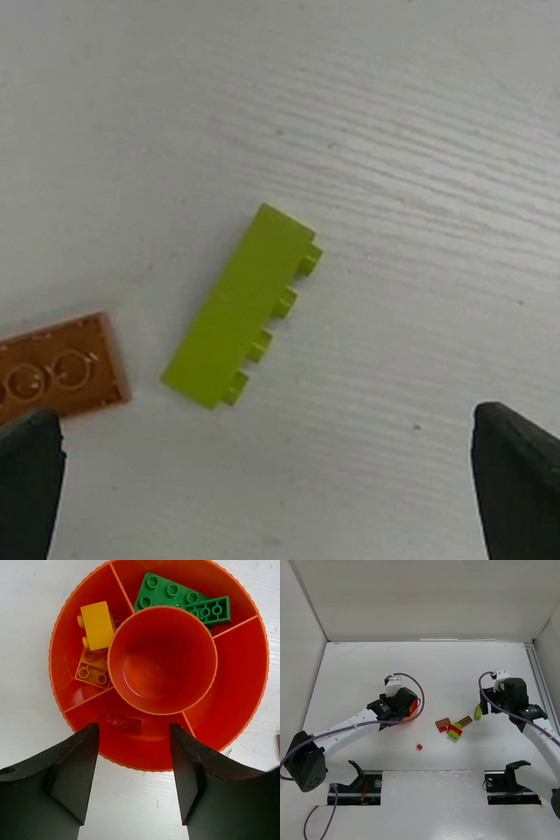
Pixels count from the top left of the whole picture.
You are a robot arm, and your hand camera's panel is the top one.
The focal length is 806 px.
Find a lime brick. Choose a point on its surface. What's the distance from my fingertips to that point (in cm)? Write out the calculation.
Where the fingertips would meet: at (266, 424), depth ≈ 14.9 cm
Lime brick: at (240, 307), depth ≈ 24.6 cm
Ahead = object depth − fingertip depth = 24.6 − 14.9 = 9.7 cm
Right of the fingertips ≈ -1.1 cm
Down from the fingertips ≈ -2.3 cm
Total distance = √(ahead² + right² + down²) = √(9.7² + (-1.1)² + (-2.3)²) = 10.0 cm
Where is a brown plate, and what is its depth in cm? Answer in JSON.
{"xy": [27, 378], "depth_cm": 27.0}
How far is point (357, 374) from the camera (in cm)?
27.7
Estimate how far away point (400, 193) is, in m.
0.275
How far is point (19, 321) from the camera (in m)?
0.276
